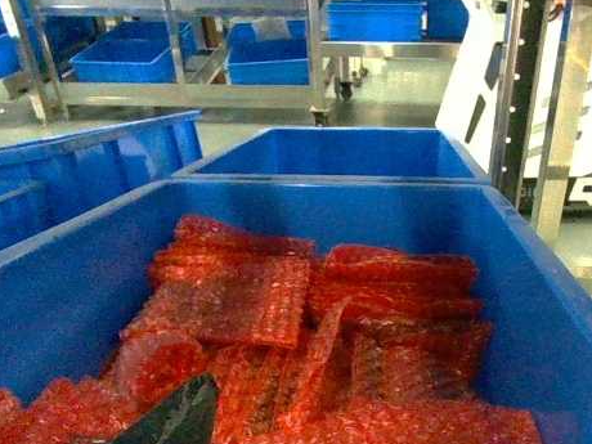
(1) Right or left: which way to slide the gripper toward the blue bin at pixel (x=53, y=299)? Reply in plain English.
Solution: In the photo, the blue bin at pixel (x=53, y=299) is found to the left of the gripper.
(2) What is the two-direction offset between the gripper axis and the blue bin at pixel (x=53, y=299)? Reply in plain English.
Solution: The in-plane displacement from the gripper axis to the blue bin at pixel (x=53, y=299) amounts to 23.4 cm to the left and 12.1 cm down.
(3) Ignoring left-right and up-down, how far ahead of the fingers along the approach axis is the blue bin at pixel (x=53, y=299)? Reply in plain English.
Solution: Counting only the direction the gripper points, the blue bin at pixel (x=53, y=299) is ahead of the jaw tips by 21.8 cm.
